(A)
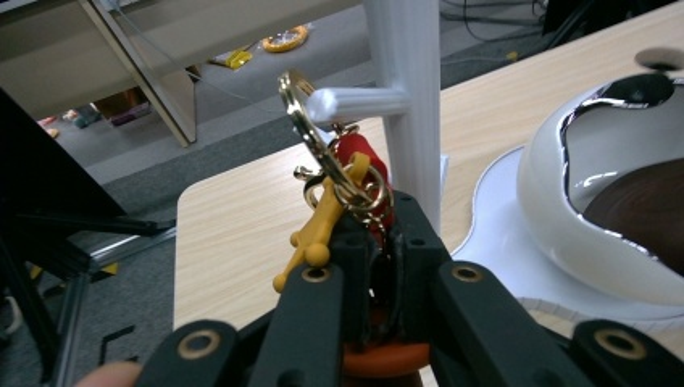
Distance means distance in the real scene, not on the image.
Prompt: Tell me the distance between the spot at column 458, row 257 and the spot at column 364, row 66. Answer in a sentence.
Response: The spot at column 364, row 66 lies at a distance from the spot at column 458, row 257 of about 158.7 centimetres.

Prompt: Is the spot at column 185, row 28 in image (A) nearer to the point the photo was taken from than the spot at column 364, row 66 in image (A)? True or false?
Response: True

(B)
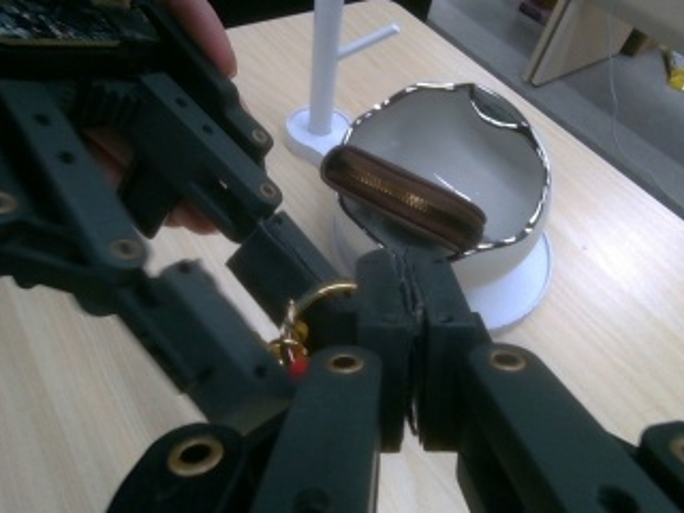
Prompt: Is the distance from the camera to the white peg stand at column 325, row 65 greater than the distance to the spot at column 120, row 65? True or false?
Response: True

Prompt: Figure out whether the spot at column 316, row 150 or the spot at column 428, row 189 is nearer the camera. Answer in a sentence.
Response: Out of the spot at column 428, row 189 and the spot at column 316, row 150, closest to the camera is the spot at column 428, row 189.

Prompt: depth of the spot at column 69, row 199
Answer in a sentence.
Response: From the viewpoint of this photo, the spot at column 69, row 199 is 9.3 centimetres away.

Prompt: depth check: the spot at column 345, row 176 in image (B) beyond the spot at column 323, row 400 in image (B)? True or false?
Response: True

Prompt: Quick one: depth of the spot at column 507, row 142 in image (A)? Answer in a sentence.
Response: The z-distance from the camera to the spot at column 507, row 142 in image (A) is 33.9 centimetres.

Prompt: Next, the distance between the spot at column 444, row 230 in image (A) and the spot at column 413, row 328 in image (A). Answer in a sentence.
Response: The estimated distance from the spot at column 413, row 328 in image (A) to the spot at column 444, row 230 in image (A) is 22.2 centimetres.

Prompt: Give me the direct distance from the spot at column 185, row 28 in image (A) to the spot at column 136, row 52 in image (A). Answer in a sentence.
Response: Going straight from the spot at column 185, row 28 in image (A) to the spot at column 136, row 52 in image (A) covers 19.9 centimetres.

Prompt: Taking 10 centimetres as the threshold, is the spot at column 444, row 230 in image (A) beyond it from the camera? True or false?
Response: True

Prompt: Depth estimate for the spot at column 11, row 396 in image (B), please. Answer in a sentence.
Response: The estimated depth of the spot at column 11, row 396 in image (B) from the camera is 25.5 centimetres.

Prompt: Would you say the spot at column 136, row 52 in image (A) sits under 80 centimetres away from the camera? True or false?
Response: False

